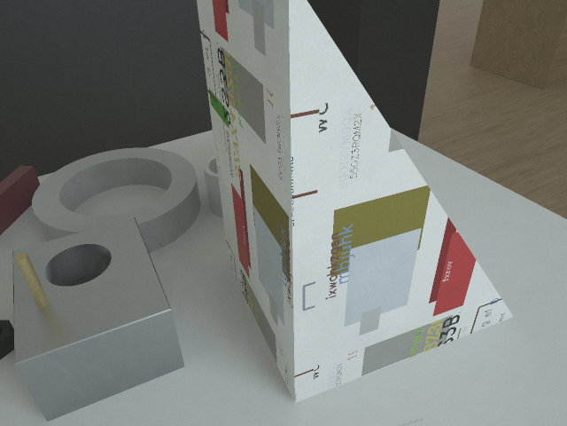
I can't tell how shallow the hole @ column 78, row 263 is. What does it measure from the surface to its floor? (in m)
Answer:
0.02
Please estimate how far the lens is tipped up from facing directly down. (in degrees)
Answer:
55
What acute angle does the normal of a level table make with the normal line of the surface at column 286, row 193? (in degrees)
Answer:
90
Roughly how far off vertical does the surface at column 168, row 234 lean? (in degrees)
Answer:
0
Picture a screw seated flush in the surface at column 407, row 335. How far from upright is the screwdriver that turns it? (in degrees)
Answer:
90
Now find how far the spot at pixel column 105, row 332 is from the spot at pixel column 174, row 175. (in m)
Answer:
0.16
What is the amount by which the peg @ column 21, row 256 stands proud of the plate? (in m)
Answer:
0.03
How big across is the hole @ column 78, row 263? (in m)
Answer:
0.03
